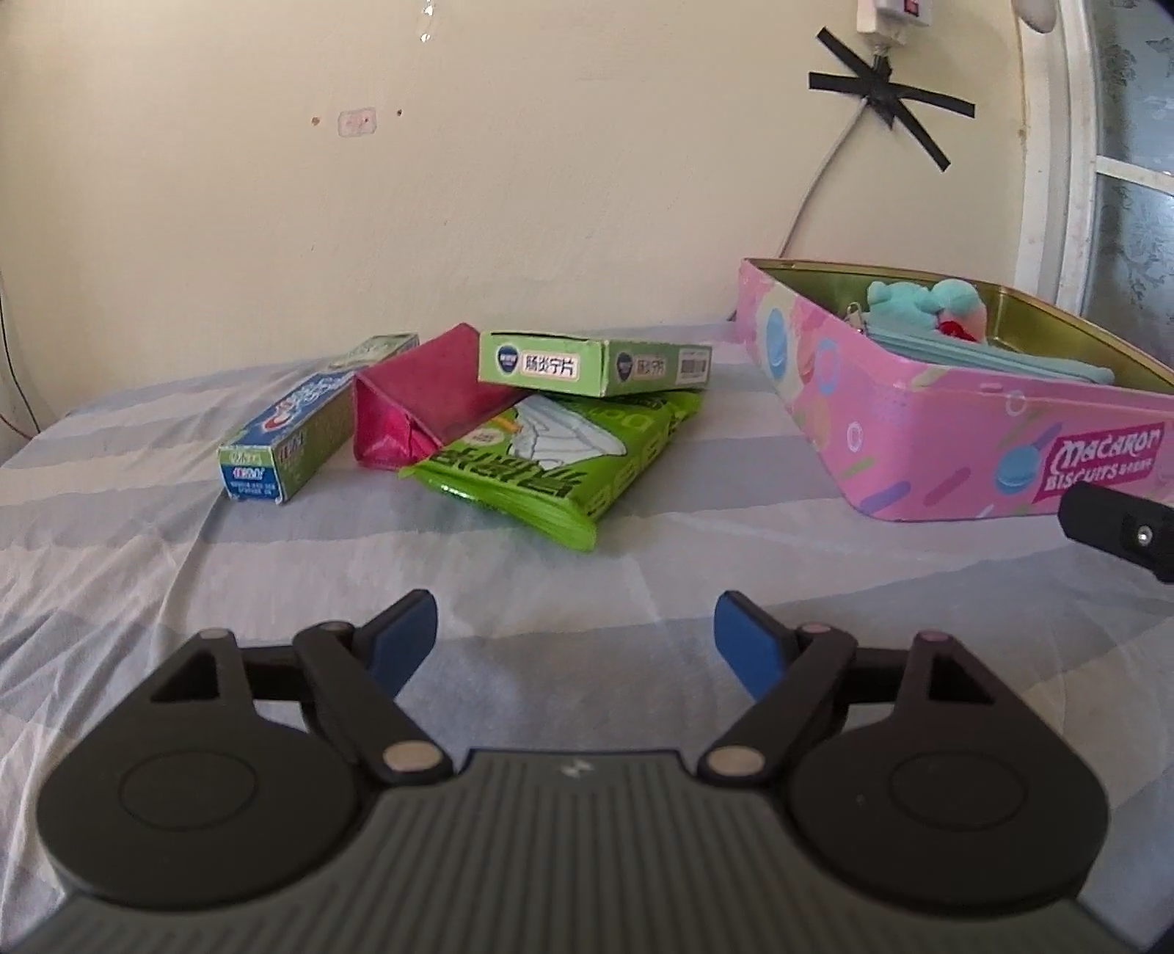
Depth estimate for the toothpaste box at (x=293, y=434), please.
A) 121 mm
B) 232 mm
B
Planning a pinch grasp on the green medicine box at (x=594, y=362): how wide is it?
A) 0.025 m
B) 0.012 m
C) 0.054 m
A
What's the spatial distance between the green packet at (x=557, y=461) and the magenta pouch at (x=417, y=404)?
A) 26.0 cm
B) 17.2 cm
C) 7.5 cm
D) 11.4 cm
C
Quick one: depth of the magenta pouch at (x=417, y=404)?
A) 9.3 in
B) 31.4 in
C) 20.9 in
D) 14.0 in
A
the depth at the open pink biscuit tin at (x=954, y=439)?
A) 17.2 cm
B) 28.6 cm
A
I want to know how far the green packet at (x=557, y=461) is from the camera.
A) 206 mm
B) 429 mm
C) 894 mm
A
